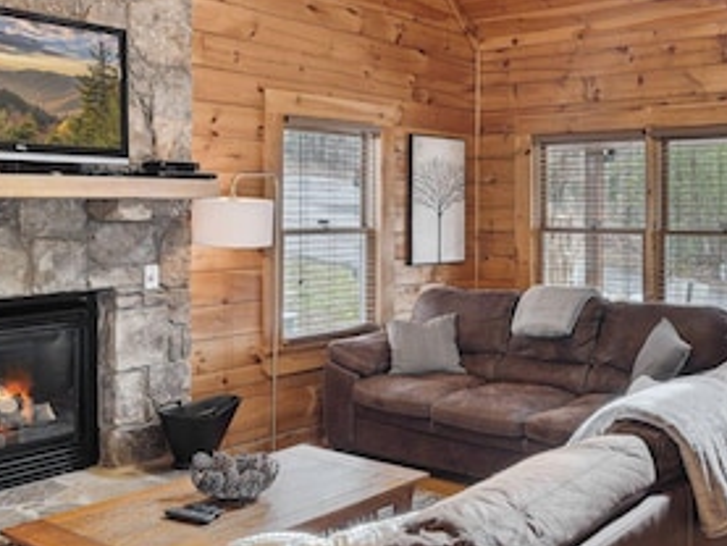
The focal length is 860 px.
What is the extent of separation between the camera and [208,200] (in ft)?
14.8

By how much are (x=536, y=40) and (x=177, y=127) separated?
2.89 metres

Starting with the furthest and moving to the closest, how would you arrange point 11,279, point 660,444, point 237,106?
point 237,106 → point 11,279 → point 660,444

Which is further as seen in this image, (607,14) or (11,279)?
(607,14)

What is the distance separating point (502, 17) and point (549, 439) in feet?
11.5

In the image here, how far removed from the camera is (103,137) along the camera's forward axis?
4.27 m

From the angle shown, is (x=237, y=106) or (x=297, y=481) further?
(x=237, y=106)

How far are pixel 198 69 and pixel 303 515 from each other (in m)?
2.76

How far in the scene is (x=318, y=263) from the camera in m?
5.59

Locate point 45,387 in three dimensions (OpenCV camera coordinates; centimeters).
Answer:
(-145, 52, 442)

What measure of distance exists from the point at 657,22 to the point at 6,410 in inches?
175

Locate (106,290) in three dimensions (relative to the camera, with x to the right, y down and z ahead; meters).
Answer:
(-1.21, 0.07, 4.49)

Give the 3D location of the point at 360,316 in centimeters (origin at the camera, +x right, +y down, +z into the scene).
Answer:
(1, 28, 589)

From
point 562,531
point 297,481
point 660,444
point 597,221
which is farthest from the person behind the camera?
point 597,221

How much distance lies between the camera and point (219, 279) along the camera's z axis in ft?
16.5

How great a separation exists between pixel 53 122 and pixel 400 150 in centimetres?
252

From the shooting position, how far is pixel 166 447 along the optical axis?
15.3ft

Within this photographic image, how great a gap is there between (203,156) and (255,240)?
708mm

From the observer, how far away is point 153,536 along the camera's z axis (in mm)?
2841

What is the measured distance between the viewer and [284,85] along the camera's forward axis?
17.2 feet

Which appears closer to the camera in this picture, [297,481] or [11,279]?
[297,481]

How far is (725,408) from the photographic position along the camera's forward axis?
215cm

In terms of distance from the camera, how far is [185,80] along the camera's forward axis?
466 cm
